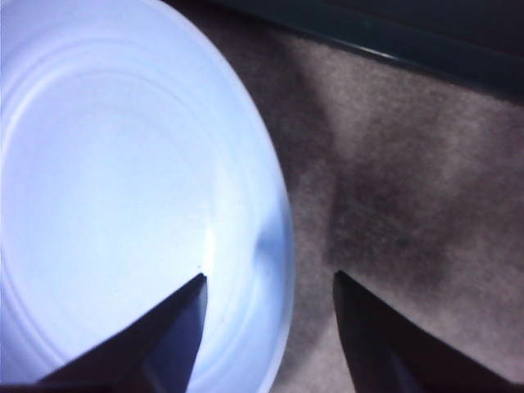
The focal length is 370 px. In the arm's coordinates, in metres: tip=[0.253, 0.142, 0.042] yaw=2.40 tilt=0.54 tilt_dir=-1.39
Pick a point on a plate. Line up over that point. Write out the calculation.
Plate: at (106, 180)
Where the gripper would land: (273, 282)
Gap right in the image ≈ -0.083 m
Gap up in the image ≈ 0.033 m
Image right, in the arm's axes = (cos(yaw), sin(yaw)) = (cos(2.40), sin(2.40)) = (-0.737, 0.675)
Image up, in the arm's axes = (-sin(yaw), cos(yaw)) = (-0.675, -0.737)
Move = gap right · image right + gap up · image up = -0.083 · (-0.737, 0.675) + 0.033 · (-0.675, -0.737) = (0.039, -0.080) m
New position = tip + move = (0.253, 0.142) + (0.039, -0.080) = (0.292, 0.062) m
Length of the move = √(0.039² + (-0.080)²) = 0.089 m
Lined up before the move (within 0.02 m)? 0.089 ≥ 0.02, so no
